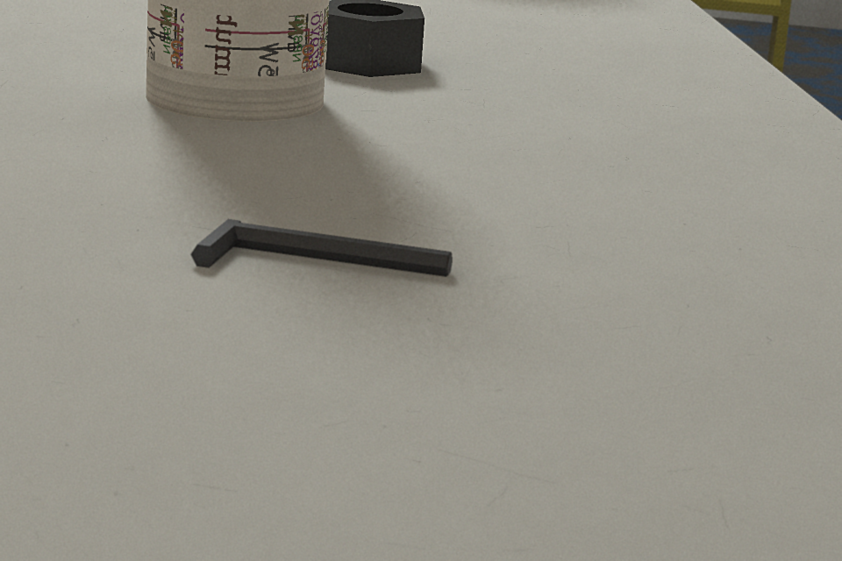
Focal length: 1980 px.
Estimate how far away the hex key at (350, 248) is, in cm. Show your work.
Real span ~ 6.4 cm
Opposite edges: (198, 242), (450, 252)
Apparent span = sqrt((450 - 198)**2 + (252 - 242)**2) = 252 px
Distance = focal length * real span / apparent span = 1980 * 6.4 / 252 = 50.3 cm
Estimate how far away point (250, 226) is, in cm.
51.1
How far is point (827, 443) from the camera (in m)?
0.414
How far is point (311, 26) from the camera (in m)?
0.642
